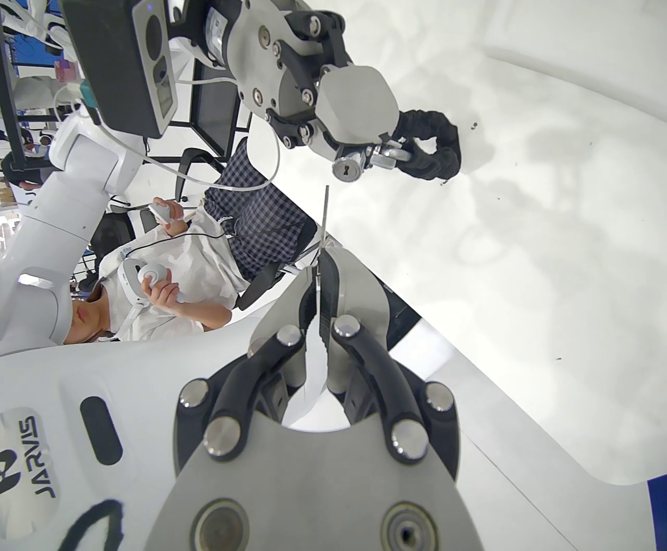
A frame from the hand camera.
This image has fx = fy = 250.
Measured from the camera, the point at x=441, y=195 is 389 millimeters away.
In terms of distance to the camera, between the point at x=481, y=73 and the point at x=511, y=276 the larger belongs to the point at x=511, y=276.
As for the point at x=501, y=345 and the point at x=380, y=347, the farther away is the point at x=501, y=345.
The point at x=495, y=163 is at a depth of 329 millimeters.
The z-distance from the camera to the point at x=579, y=445 is 344 millimeters.
The vector from the point at x=579, y=445 to the point at x=501, y=345 has a length of 202 millimeters.
Measured point to point, the point at x=511, y=276 and the point at x=380, y=347 are 383 millimeters apart.
